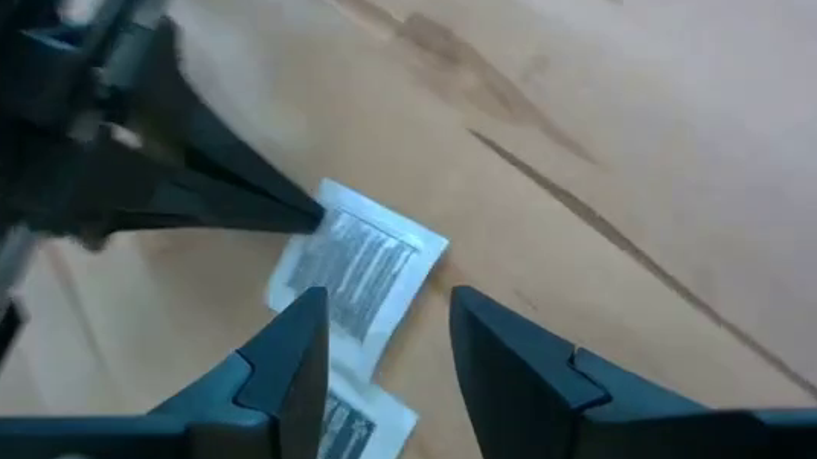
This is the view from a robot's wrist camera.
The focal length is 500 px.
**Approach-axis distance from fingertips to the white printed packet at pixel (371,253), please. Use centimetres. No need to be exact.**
Estimated 6 centimetres.

